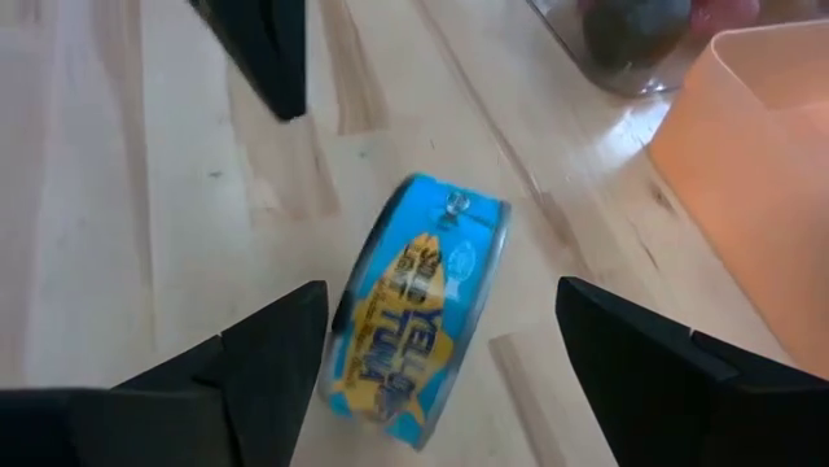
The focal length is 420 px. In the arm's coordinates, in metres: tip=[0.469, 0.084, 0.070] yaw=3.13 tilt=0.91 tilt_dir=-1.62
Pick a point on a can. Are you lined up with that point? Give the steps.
Can: at (415, 311)
Spot straight below the gripper: (453, 301)
Gap right in the picture ~ -0.010 m
Gap up in the picture ~ -0.004 m
Picture right, in the arm's axes = (cos(yaw), sin(yaw)) = (cos(3.13), sin(3.13)) = (-1.000, 0.012)
Picture up, in the arm's axes = (-sin(yaw), cos(yaw)) = (-0.012, -1.000)
Move = gap right * picture right + gap up * picture up = -0.010 * (-1.000, 0.012) + (-0.004) * (-0.012, -1.000) = (0.010, 0.004) m
New position = tip + move = (0.469, 0.084) + (0.010, 0.004) = (0.479, 0.088) m
Length of the move = sqrt(0.010**2 + 0.004**2) = 0.011 m
Lined up (within 0.02 m)? 0.011 < 0.02, so yes
